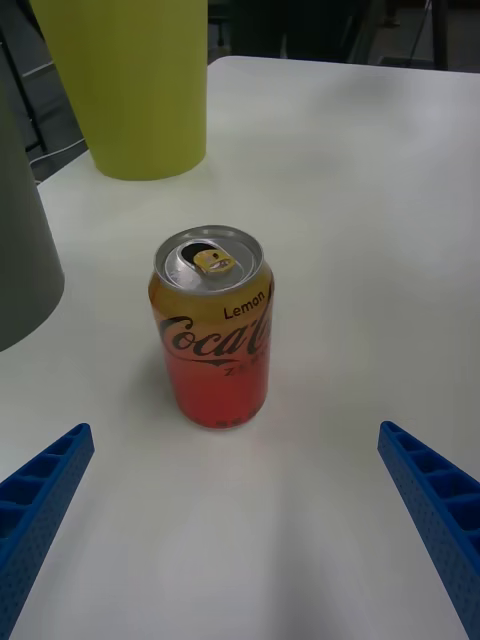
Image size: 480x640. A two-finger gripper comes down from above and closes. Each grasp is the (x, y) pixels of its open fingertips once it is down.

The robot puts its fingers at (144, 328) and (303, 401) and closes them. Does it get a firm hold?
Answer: No

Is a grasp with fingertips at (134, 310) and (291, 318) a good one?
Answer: Yes

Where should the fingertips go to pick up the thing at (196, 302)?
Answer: [[133, 313], [291, 298]]

